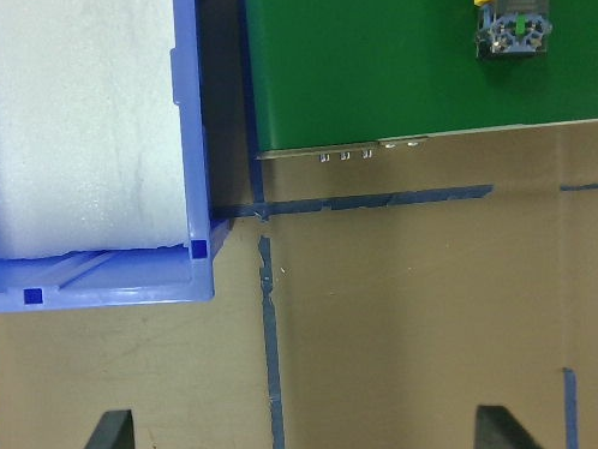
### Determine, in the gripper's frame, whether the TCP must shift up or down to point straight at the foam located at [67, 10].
Up

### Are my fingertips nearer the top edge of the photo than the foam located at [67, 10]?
No

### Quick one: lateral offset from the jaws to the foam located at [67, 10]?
Left by 15 centimetres

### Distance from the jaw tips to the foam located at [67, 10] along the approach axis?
~26 centimetres

